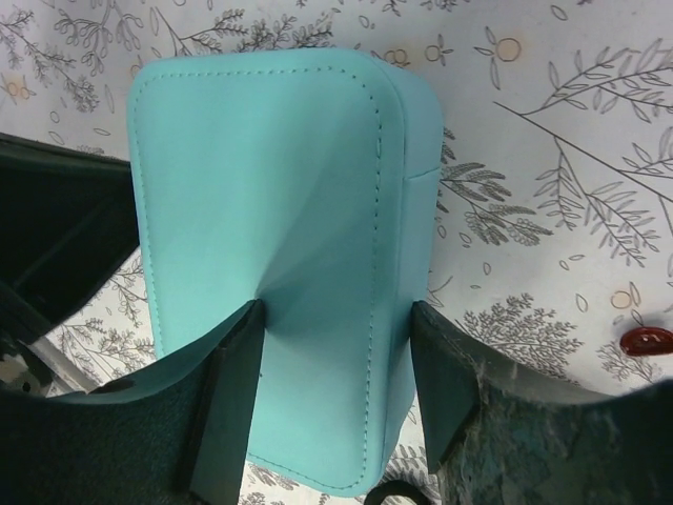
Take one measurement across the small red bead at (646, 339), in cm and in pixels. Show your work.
Actual size ~ 1.1 cm
Endpoints: (646, 327), (646, 355)
Size in pixels = 355 - 327 = 28 px
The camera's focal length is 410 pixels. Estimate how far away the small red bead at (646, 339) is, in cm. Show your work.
Distance from the camera = focal length * actual size / size in pixels = 410 * 1.1 / 28 = 16.1 cm
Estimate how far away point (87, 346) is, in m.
0.272
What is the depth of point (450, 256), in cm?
18.0
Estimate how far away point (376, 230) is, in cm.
12.0
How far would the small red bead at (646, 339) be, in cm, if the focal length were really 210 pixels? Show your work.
Distance from the camera = focal length * actual size / size in pixels = 210 * 1.1 / 28 = 8.3 cm
